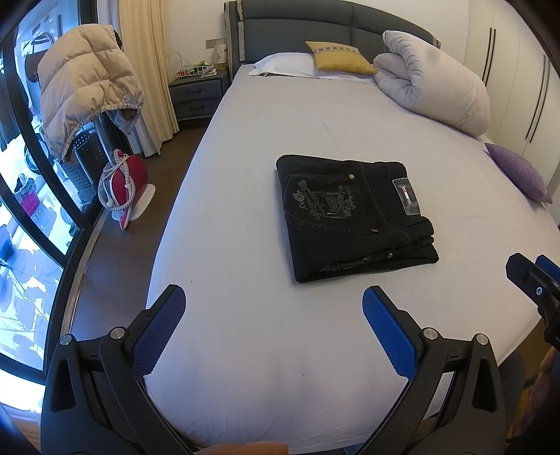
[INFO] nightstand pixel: <198, 93>
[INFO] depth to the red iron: 113.5cm
